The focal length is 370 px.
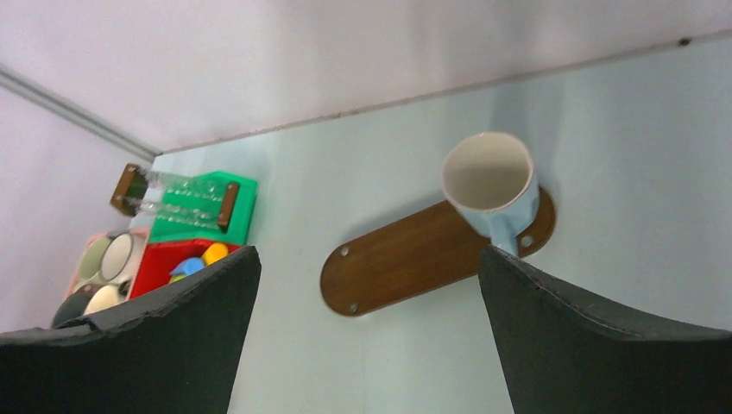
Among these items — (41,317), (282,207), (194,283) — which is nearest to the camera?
(194,283)

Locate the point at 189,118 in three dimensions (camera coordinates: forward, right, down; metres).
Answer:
(0.756, -0.367, -0.184)

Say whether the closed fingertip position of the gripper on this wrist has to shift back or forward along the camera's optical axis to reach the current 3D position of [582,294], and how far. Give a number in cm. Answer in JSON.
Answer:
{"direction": "back", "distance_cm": 5.7}

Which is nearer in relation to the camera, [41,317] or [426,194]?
[426,194]

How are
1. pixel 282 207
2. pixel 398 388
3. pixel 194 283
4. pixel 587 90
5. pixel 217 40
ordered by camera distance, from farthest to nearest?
pixel 282 207 > pixel 217 40 > pixel 587 90 > pixel 398 388 > pixel 194 283

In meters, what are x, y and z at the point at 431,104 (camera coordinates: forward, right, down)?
(0.571, 0.096, -0.160)

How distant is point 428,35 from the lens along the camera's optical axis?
481 millimetres

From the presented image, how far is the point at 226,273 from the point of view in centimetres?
11.5

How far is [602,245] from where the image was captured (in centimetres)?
38.8

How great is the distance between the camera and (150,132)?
0.839m

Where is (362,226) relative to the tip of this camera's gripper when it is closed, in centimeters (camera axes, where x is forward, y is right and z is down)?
(39.4, -1.0, 0.9)

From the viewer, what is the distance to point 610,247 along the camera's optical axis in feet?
1.258

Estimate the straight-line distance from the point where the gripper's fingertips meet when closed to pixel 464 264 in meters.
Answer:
0.299

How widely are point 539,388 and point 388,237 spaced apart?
0.387 m

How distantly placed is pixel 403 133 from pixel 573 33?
252 millimetres

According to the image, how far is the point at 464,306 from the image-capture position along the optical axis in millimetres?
430

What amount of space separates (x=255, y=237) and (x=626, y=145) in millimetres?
548

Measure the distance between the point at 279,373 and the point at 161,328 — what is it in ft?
1.590

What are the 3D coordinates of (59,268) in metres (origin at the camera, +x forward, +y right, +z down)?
(0.774, -0.653, 0.126)

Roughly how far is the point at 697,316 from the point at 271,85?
24.53 inches

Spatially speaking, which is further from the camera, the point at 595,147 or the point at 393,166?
the point at 393,166

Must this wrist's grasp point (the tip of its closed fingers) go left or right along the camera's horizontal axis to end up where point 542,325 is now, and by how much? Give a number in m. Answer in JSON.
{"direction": "right", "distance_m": 0.045}

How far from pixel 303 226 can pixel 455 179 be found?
12.16 inches

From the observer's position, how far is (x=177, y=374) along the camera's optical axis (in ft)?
0.281

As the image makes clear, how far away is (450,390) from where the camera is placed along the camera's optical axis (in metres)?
0.403

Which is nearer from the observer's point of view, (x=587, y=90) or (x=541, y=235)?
(x=541, y=235)

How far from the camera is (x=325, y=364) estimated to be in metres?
0.485
